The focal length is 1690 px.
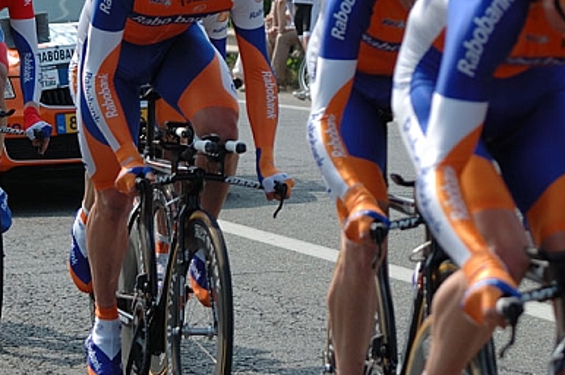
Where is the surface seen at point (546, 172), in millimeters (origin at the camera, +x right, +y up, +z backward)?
(665, 39, -4236)

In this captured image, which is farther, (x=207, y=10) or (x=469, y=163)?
(x=207, y=10)

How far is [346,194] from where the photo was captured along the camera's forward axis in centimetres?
491

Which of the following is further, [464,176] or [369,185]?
[369,185]

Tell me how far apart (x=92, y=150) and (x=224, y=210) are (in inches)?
207

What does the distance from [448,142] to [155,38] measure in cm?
318

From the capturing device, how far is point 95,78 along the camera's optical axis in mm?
6494

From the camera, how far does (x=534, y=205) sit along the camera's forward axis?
168 inches

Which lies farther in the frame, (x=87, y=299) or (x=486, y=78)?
(x=87, y=299)

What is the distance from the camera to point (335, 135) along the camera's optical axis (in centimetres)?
510

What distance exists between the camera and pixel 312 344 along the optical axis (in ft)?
24.9

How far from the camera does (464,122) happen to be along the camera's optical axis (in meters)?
3.82

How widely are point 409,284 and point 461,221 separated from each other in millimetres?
5032

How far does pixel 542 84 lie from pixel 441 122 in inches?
23.8

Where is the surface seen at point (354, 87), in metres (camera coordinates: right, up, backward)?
(0.23, 0.32, -5.47)

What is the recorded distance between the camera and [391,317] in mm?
5256

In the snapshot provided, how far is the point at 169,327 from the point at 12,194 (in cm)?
722

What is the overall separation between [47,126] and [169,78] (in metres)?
1.17

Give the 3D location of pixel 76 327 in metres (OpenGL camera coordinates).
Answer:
(-0.99, -0.68, -8.26)

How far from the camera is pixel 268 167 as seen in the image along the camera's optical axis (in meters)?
6.18

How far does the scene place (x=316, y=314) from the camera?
8.22 m

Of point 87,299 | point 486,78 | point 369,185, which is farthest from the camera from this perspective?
point 87,299

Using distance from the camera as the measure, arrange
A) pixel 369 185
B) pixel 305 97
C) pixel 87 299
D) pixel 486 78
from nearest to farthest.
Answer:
pixel 486 78, pixel 369 185, pixel 87 299, pixel 305 97
